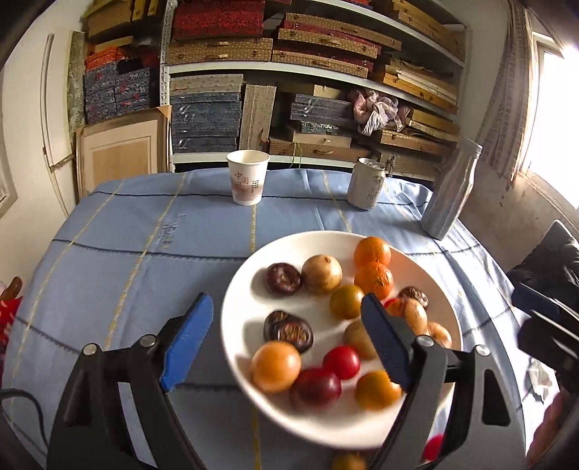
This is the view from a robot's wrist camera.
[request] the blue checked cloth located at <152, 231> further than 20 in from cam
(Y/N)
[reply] N
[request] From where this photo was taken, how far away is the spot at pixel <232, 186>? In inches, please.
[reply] 14.7 in
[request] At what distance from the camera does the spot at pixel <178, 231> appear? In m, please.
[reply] 0.314 m
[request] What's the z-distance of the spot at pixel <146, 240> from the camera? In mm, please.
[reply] 287 mm
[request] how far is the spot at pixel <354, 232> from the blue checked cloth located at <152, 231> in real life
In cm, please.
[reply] 32.9 cm
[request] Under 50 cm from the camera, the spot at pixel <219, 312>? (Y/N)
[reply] Y
